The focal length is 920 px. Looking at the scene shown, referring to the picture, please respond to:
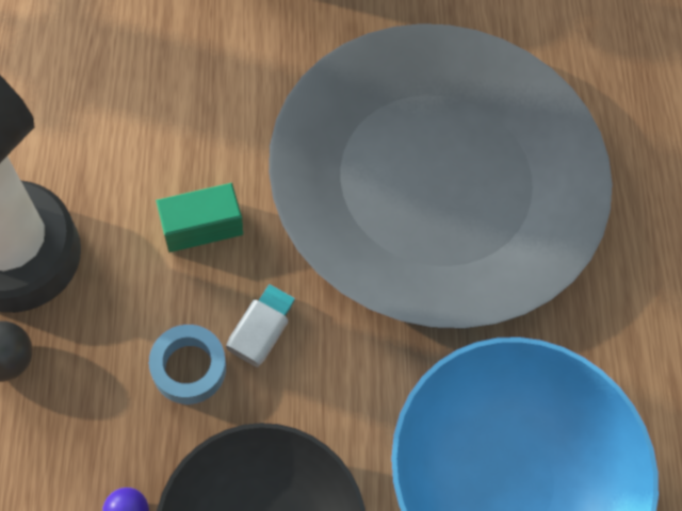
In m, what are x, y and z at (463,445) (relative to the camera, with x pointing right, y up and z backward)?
(0.080, -0.125, -0.604)

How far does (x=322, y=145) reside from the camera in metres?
0.68

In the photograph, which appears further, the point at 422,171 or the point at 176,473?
the point at 422,171

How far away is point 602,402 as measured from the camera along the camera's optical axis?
58.8 centimetres

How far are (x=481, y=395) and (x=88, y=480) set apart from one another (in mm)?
260

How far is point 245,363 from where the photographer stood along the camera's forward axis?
24.42 inches

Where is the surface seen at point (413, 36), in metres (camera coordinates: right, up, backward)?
(0.056, 0.169, -0.712)

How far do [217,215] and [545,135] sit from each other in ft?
0.84

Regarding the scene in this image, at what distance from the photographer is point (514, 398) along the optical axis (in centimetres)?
61.2

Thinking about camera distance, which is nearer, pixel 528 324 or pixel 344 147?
pixel 528 324

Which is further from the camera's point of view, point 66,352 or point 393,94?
point 393,94

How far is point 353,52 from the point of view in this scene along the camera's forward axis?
0.70 m

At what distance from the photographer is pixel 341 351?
628mm

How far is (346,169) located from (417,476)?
0.756 feet

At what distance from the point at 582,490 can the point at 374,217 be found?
0.764ft

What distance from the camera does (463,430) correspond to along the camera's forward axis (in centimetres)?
60.7

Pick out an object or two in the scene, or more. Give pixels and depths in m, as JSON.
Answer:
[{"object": "plug", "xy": [260, 326], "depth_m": 0.616}, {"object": "plate", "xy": [440, 176], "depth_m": 0.684}, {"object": "ball", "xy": [0, 351], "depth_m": 0.572}, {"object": "block", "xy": [200, 217], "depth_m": 0.625}]

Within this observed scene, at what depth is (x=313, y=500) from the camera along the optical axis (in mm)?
582
